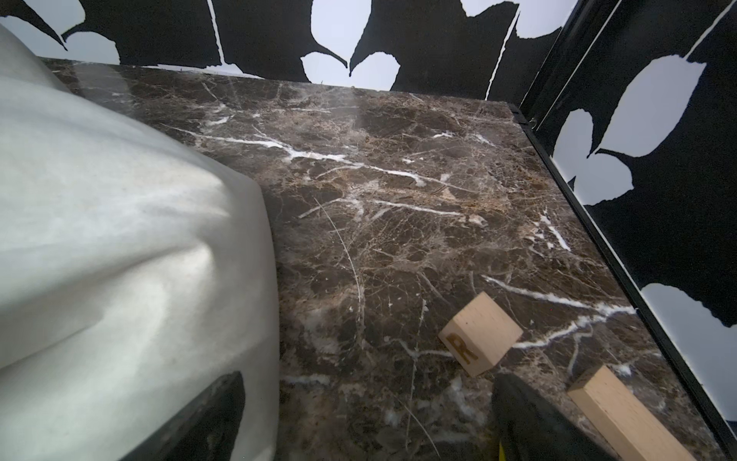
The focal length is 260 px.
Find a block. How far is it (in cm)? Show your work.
Position in the image: (480, 333)
Opposite edges: (456, 359), (504, 311)
Size in pixels = √((504 - 456)² + (359 - 311)²) = 68 px
True size ≈ 4.0 cm
Distance from the camera = focal length × true size / size in pixels = 260 × 4.0 / 68 = 15.3 cm
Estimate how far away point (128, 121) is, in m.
0.13
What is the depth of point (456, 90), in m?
0.41
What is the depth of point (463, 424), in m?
0.15
